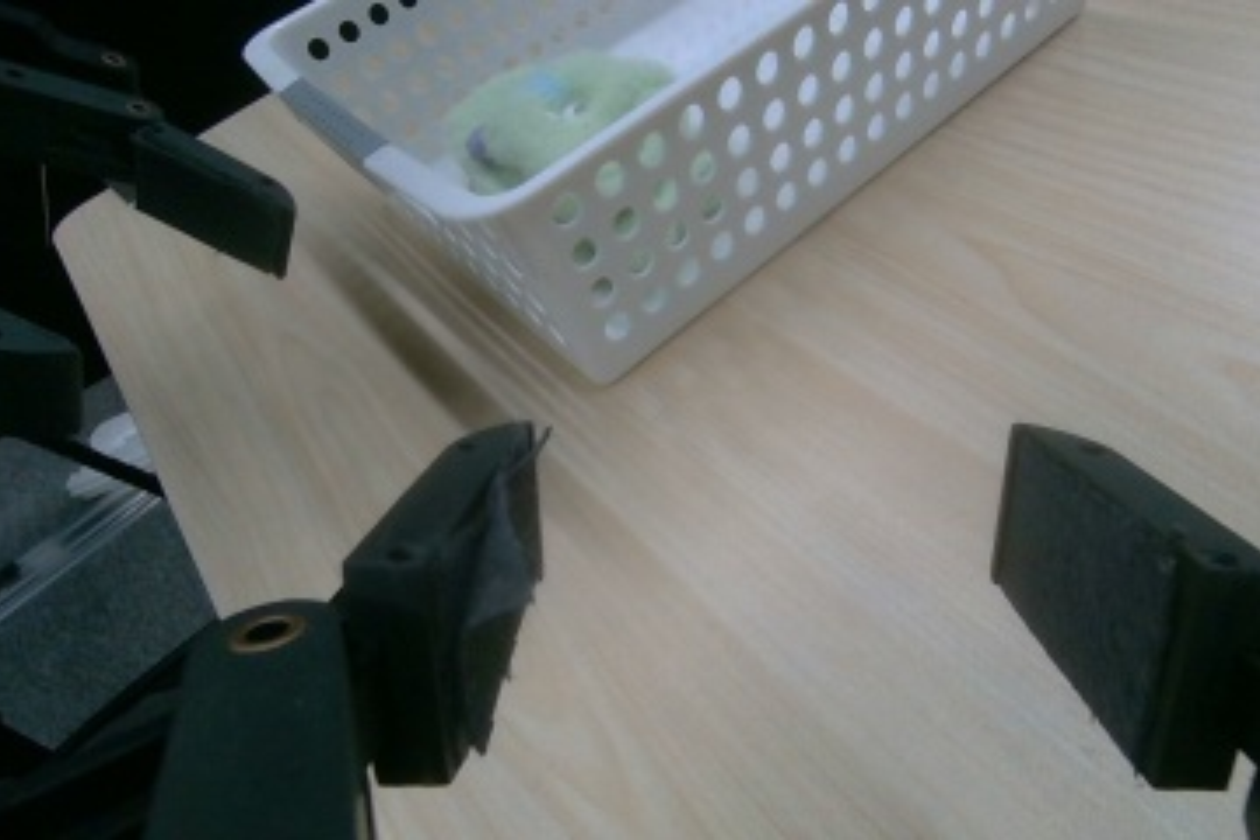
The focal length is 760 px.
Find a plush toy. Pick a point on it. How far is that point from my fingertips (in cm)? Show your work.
Where the fingertips would meet: at (758, 464), depth: about 11.2 cm
Plush toy: at (544, 106), depth: about 27.5 cm
Forward = object depth - fingertip depth = 27.5 - 11.2 = 16.3 cm
Right of the fingertips: about -6.5 cm
Down from the fingertips: about -12.0 cm
Distance = sqrt(forward^2 + right^2 + down^2) = sqrt(16.3^2 + (-6.5)^2 + (-12.0)^2) = 21.3 cm
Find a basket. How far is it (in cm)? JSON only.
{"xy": [817, 85], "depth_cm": 23.9}
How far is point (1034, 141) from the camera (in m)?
0.276
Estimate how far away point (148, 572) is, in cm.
104.7
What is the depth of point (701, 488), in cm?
22.2
